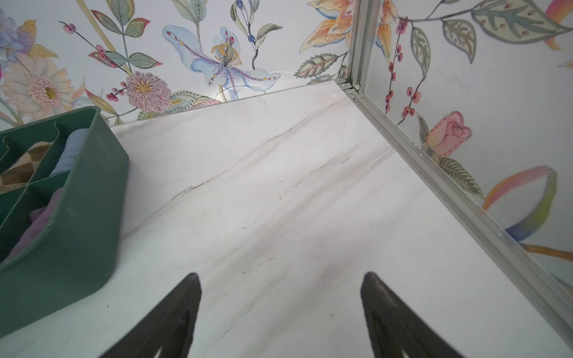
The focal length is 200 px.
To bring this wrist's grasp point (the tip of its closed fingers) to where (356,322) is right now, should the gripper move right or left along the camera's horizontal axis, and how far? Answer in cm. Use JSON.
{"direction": "right", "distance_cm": 6.2}

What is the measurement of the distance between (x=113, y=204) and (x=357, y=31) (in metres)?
0.495

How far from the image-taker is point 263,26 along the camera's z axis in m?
0.403

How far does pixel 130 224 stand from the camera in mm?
245

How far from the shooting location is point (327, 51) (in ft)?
1.476

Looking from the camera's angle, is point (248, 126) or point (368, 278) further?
point (248, 126)

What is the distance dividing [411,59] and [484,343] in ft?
1.119

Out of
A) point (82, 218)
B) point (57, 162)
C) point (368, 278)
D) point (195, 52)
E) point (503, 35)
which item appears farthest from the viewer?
point (195, 52)

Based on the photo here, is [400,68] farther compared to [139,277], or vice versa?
[400,68]

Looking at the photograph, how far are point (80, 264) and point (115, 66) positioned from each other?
1.274 feet

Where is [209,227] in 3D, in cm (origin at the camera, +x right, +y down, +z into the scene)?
(-8.0, 6.2, 22.9)

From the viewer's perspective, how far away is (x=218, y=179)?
0.277 metres

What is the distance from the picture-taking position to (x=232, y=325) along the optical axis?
6.49 inches

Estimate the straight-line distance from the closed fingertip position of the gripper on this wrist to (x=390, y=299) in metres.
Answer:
0.047

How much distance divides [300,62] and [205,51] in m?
0.206

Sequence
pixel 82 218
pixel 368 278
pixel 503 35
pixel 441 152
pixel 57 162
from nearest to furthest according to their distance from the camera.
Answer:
pixel 368 278 → pixel 82 218 → pixel 503 35 → pixel 57 162 → pixel 441 152

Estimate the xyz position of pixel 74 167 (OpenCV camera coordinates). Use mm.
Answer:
(-196, -1, 192)

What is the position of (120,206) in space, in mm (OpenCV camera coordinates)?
(-202, 45, 256)

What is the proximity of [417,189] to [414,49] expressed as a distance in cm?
22.2

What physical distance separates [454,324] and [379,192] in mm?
119

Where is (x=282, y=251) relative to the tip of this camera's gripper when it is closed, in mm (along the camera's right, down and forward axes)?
(5, 27, 106)

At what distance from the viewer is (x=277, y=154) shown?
29.9 centimetres

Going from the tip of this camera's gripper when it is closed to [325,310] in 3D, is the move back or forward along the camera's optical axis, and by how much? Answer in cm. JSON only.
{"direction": "forward", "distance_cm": 6.9}

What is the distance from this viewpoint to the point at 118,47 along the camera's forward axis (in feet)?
1.261

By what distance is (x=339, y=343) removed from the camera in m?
0.149

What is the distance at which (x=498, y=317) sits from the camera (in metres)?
0.149

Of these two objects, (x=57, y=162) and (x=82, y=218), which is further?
(x=57, y=162)
